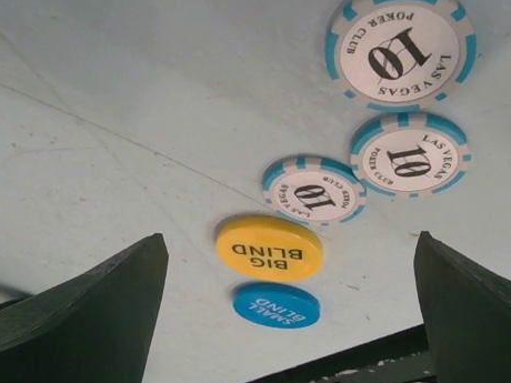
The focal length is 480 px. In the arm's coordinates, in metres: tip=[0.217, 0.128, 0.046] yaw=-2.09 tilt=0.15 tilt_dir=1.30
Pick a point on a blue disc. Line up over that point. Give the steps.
Blue disc: at (278, 305)
Going straight down, the gripper lands at: (304, 161)
Offset right in the picture ≈ -0.011 m
Offset up in the picture ≈ -0.120 m
Picture right, in the arm's axes = (cos(yaw), sin(yaw)) = (cos(-2.09), sin(-2.09)) = (-0.496, -0.868)
Picture up, in the arm's axes = (-sin(yaw), cos(yaw)) = (0.868, -0.496)
Move = offset right * picture right + offset up * picture up = -0.011 * (-0.496, -0.868) + (-0.120) * (0.868, -0.496) = (-0.099, 0.069) m
Target = tip + move = (0.217, 0.128) + (-0.099, 0.069) = (0.118, 0.197) m
Length of the move = sqrt((-0.099)^2 + 0.069^2) = 0.121 m
Lined up to begin with (within 0.02 m)? 0.121 >= 0.02, so no
